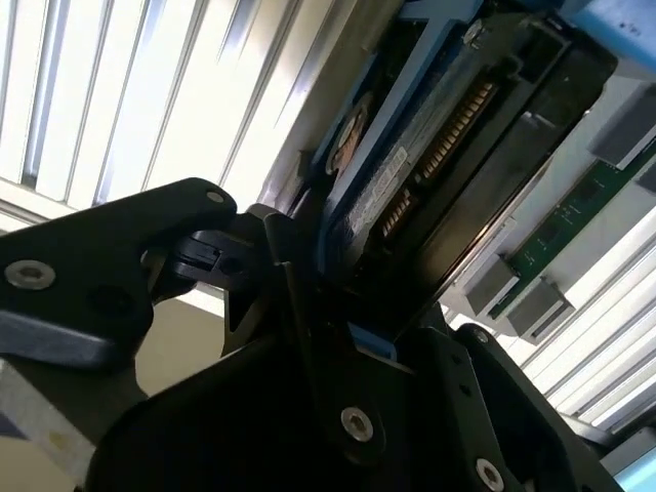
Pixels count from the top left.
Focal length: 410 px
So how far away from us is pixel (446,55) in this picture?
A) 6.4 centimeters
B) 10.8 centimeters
B
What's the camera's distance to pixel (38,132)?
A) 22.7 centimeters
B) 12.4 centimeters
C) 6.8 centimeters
A
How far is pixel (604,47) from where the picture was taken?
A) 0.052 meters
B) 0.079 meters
B
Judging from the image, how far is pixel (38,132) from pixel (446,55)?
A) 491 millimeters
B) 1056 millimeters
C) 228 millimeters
C
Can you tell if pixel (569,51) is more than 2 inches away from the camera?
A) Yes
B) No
A
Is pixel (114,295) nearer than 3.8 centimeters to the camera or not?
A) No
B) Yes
A
